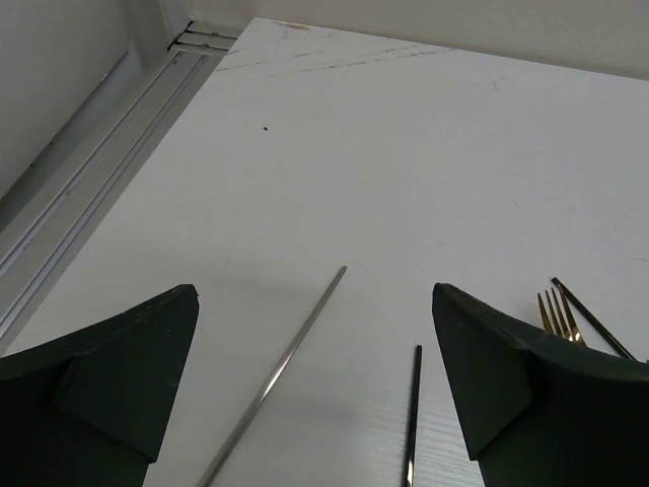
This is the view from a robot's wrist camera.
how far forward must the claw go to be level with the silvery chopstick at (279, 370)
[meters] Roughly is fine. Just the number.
0.01

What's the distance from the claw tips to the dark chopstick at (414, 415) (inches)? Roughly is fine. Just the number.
5

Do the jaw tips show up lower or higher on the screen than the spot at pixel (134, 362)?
higher

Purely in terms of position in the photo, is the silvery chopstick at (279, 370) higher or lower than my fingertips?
lower

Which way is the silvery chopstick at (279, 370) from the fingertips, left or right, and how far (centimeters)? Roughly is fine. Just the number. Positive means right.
-2

